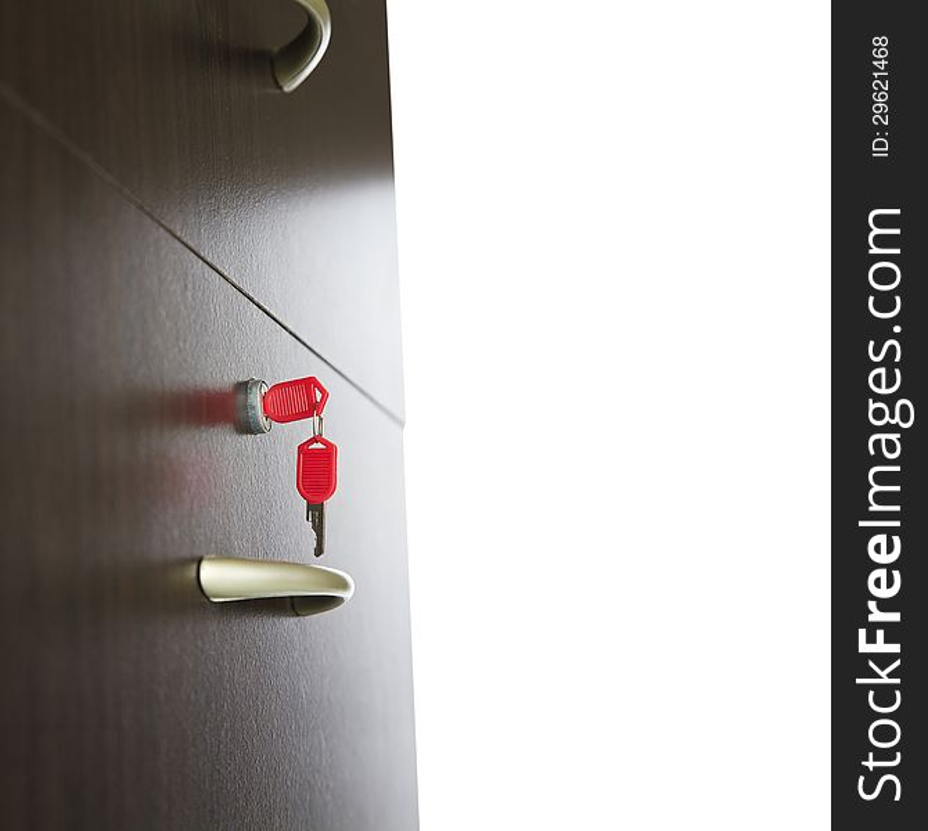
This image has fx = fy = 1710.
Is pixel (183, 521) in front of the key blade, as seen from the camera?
Yes
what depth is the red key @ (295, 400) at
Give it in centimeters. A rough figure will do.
72 cm
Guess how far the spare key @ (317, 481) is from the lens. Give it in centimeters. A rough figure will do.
75 cm
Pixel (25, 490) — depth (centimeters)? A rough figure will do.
51 cm
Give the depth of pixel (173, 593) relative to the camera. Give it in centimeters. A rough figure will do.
61 cm
